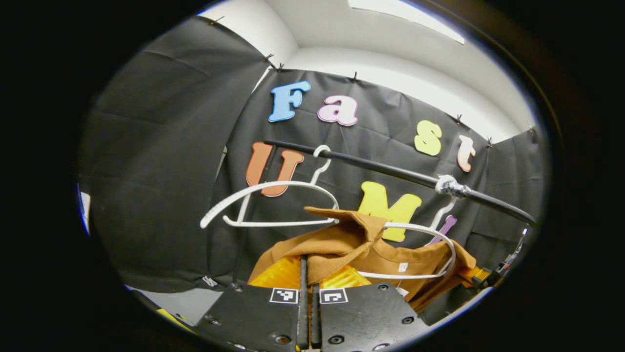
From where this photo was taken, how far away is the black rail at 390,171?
About 0.199 metres.

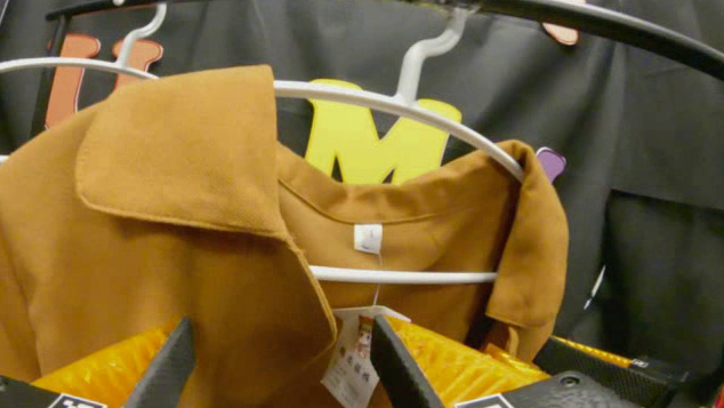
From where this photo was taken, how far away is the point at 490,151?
About 0.179 metres.

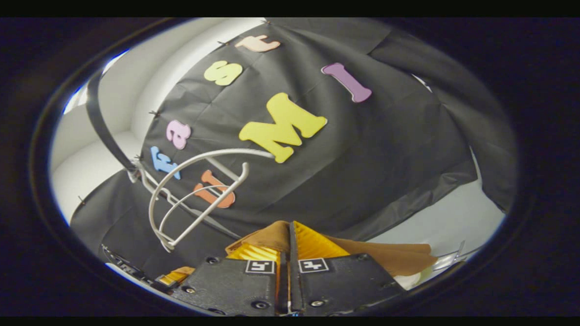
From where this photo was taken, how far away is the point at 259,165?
About 0.685 metres.

